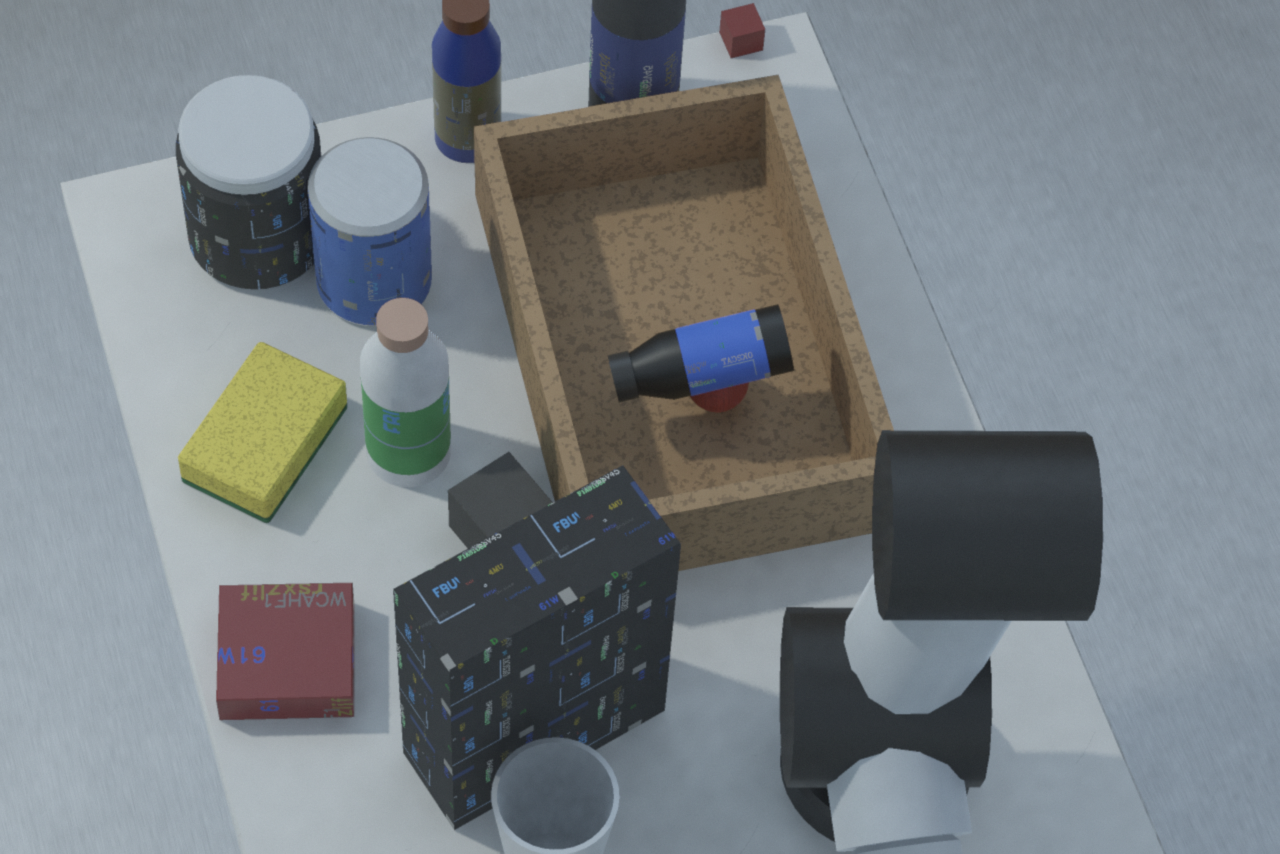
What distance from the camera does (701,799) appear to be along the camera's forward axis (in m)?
1.91

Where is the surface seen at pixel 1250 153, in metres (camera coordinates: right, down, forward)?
(0.589, -0.264, 3.134)

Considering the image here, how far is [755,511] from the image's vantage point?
1.94 metres

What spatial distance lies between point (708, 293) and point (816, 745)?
605 millimetres

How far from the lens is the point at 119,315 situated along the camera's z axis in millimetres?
2066

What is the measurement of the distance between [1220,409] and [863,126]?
44.5 cm

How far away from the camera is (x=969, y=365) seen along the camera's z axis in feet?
9.84

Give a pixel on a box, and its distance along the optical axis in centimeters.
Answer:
(536, 639), 174.8 centimeters

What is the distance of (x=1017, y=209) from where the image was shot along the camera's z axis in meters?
3.09

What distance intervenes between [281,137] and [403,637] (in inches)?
14.94

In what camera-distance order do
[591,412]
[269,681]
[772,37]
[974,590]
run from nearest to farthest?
[974,590]
[269,681]
[591,412]
[772,37]

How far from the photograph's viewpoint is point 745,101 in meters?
2.09

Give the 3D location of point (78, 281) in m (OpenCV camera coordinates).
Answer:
(-0.520, -0.135, 3.010)

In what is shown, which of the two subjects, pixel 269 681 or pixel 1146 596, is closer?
pixel 269 681

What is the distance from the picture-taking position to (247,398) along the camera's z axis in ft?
6.57

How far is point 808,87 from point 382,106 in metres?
1.02

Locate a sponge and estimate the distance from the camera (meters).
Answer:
(263, 432), 1.991 meters

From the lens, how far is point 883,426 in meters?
1.96

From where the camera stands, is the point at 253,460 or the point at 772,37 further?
the point at 772,37
